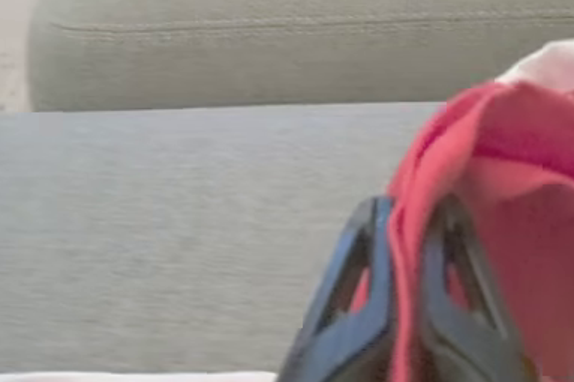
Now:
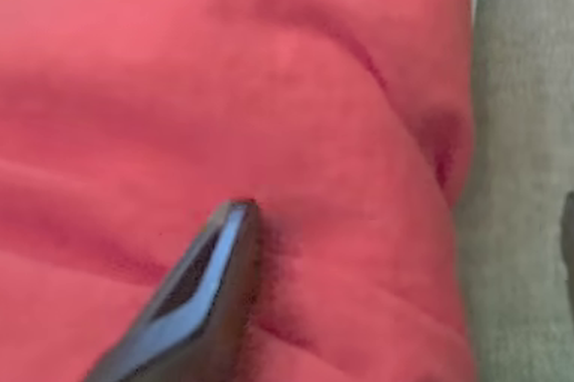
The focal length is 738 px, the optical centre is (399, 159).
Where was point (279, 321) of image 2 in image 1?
out of view
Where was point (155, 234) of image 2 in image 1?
out of view
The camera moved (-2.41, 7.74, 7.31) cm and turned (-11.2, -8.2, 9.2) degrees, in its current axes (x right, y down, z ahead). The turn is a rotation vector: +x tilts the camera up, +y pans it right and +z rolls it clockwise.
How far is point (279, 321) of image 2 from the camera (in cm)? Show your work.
Match in image 1: out of view, so can't triangulate
Depth by eye ≈ 9.7 cm
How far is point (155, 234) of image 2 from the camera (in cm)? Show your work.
Match in image 1: out of view, so can't triangulate
Depth by eye ≈ 10.6 cm
